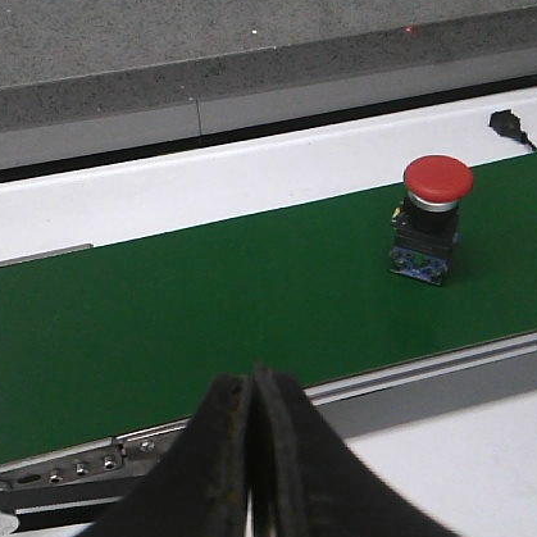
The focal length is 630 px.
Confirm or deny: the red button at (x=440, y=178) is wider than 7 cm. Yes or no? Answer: no
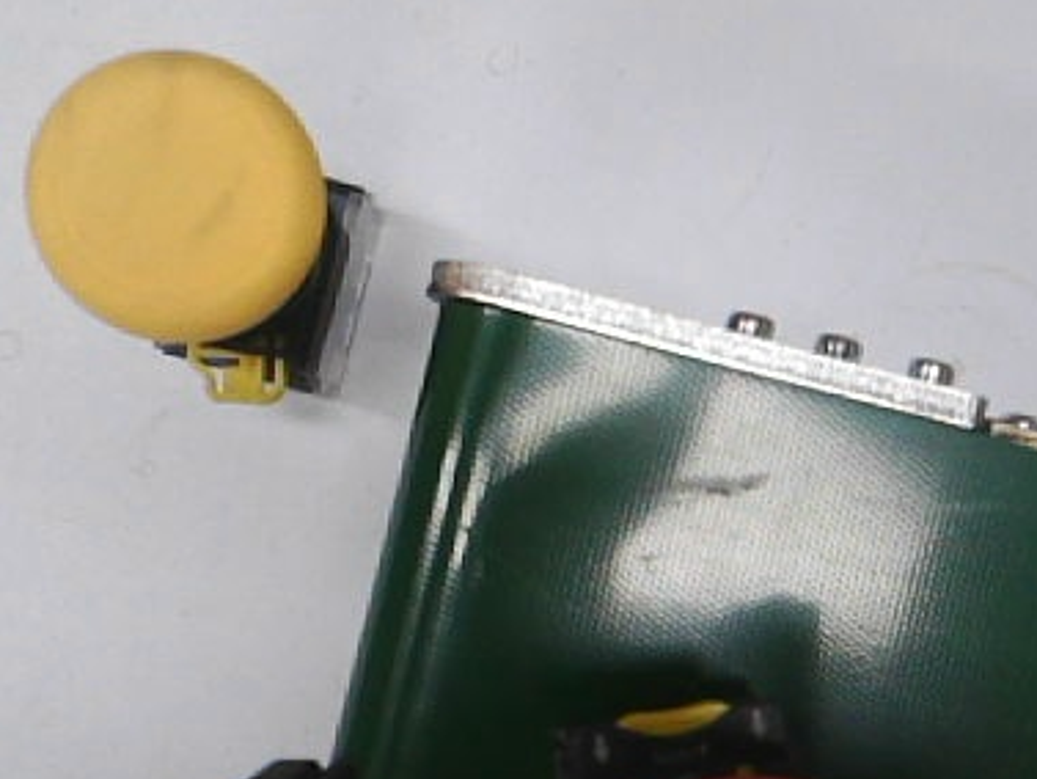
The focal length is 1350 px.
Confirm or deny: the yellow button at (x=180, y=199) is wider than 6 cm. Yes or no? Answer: no
